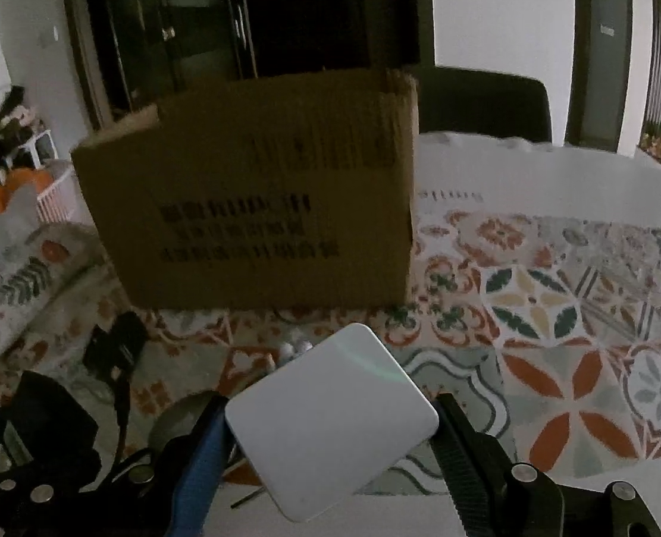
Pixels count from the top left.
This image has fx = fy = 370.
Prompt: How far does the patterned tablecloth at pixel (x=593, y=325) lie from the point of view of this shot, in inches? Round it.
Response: It's 9 inches away.

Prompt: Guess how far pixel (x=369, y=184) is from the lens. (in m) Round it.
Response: Somewhere near 0.20 metres.

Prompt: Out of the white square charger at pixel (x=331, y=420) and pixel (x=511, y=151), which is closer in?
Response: That's the white square charger at pixel (x=331, y=420).

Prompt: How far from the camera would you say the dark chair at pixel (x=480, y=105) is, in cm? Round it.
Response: I'd estimate 71 centimetres.

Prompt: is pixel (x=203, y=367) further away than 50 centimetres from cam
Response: No.

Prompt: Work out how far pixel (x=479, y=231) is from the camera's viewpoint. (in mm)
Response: Around 340 millimetres.

